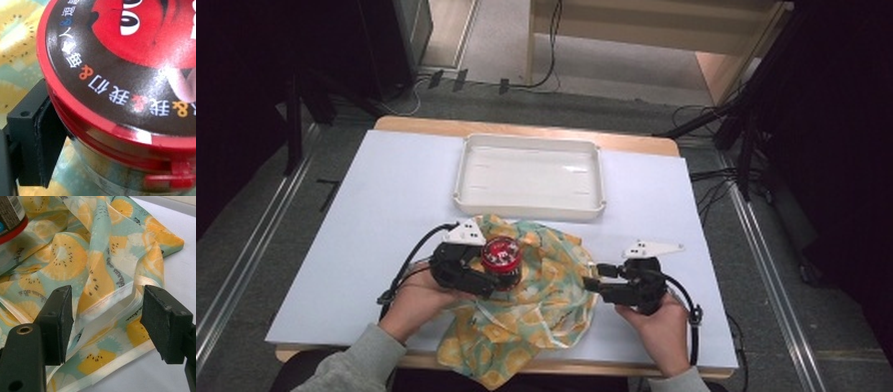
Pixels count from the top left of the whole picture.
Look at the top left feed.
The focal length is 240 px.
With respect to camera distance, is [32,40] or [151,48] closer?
[151,48]

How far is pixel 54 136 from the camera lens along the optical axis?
0.088 meters

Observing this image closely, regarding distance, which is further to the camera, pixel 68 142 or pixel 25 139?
pixel 68 142

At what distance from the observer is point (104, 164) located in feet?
0.229

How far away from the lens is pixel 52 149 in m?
0.086

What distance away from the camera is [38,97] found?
0.277 feet

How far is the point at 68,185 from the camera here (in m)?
0.137

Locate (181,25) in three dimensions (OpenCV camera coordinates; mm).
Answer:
(24, -21, 66)

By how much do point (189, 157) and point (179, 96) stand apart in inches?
0.57

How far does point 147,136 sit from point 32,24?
9.1 cm

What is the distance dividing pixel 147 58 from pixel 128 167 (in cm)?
2.9

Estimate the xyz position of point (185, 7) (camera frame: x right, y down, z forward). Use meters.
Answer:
(0.027, -0.028, 0.069)

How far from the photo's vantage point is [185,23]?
0.066 meters

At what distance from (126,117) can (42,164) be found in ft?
0.129

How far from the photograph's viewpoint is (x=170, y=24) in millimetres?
66

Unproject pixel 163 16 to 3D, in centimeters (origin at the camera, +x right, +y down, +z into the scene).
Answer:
(2.0, -2.4, 6.8)

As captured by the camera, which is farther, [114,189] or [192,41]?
[114,189]

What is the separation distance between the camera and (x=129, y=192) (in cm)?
8.1

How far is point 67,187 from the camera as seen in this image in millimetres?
137

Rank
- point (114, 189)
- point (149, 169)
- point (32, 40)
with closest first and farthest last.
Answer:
point (149, 169), point (114, 189), point (32, 40)

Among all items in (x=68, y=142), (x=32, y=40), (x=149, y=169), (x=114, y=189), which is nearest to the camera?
(x=149, y=169)

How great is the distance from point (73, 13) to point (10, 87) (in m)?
0.077

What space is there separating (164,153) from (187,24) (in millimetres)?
38
